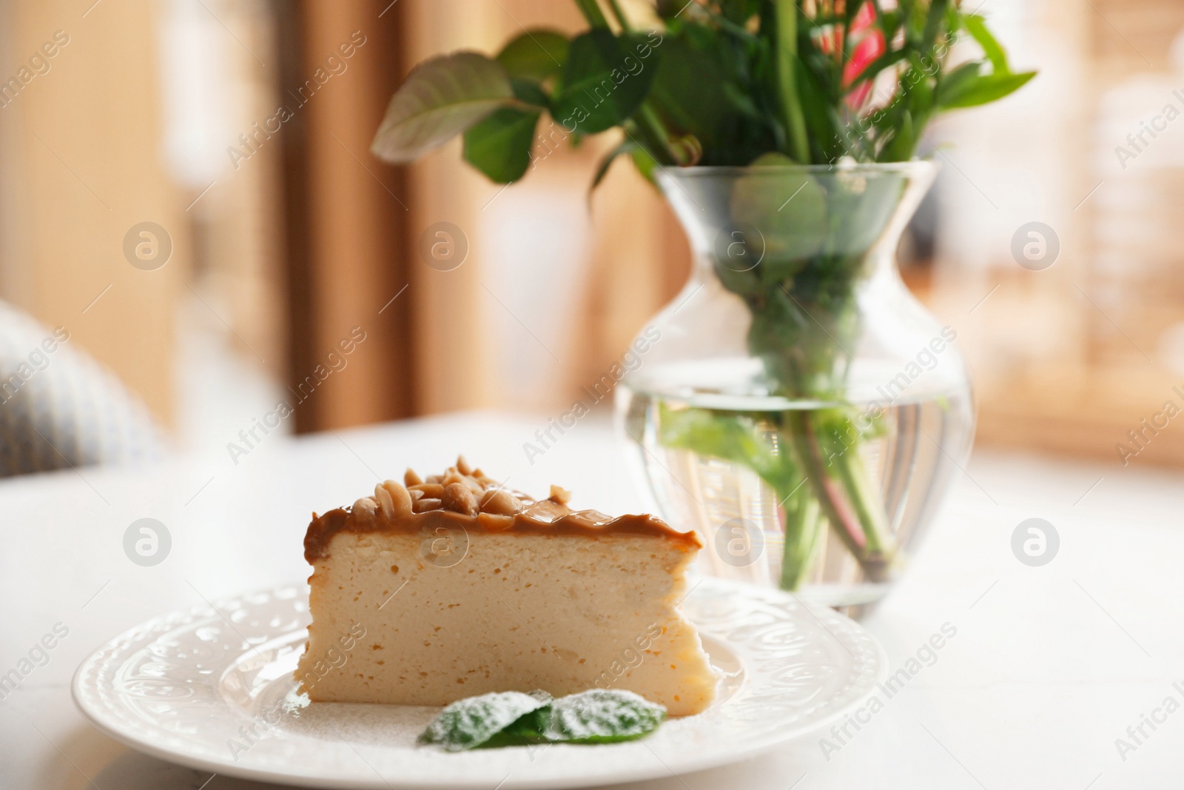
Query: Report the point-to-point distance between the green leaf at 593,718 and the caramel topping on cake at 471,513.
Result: about 0.080 m
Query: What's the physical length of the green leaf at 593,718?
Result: about 0.040 m
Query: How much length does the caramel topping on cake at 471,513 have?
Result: about 0.114 m
